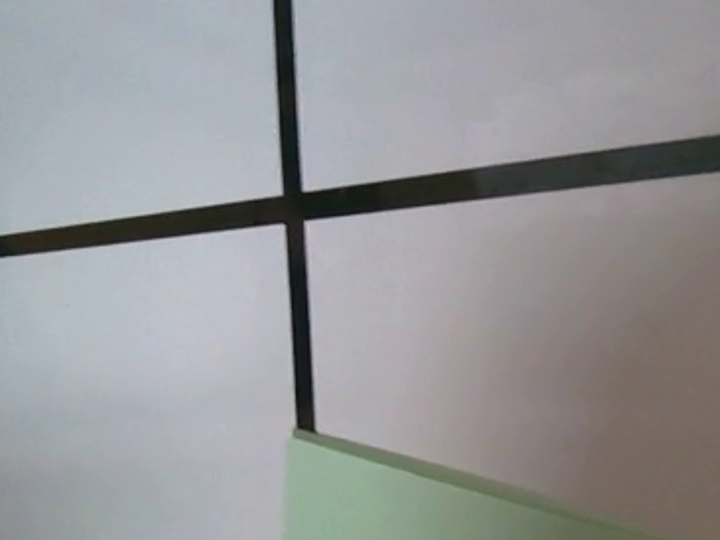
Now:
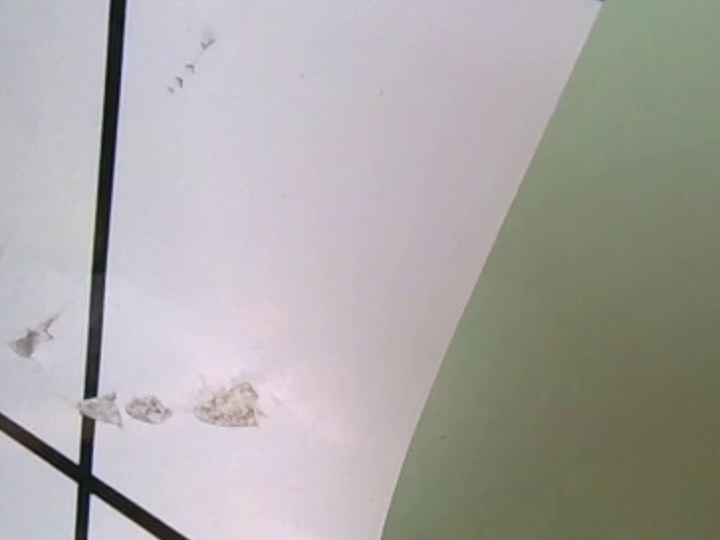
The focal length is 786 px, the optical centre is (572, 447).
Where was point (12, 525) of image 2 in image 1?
out of view
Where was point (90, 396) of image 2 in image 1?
out of view
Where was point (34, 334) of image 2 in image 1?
out of view
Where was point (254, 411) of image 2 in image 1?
out of view
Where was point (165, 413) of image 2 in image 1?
out of view
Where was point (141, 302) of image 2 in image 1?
out of view
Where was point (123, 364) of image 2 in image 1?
out of view
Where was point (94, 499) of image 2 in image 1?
out of view
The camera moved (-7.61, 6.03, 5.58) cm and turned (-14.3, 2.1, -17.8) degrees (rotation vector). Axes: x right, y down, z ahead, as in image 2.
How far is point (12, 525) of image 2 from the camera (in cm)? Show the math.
Match in image 1: out of view, so can't triangulate
Estimated depth: about 16.3 cm
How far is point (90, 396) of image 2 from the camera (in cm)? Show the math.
Match in image 1: out of view, so can't triangulate
Estimated depth: about 14.2 cm
